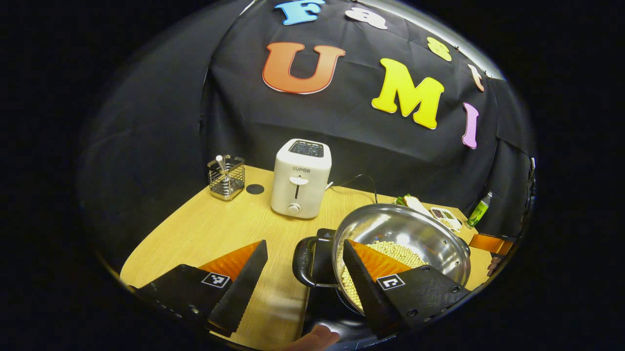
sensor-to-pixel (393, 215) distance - 24.4 cm
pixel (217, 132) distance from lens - 55.3 cm
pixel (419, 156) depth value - 55.6 cm
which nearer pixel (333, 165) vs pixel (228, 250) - Pixel (228, 250)
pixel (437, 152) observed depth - 52.8 cm
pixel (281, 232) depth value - 29.7 cm
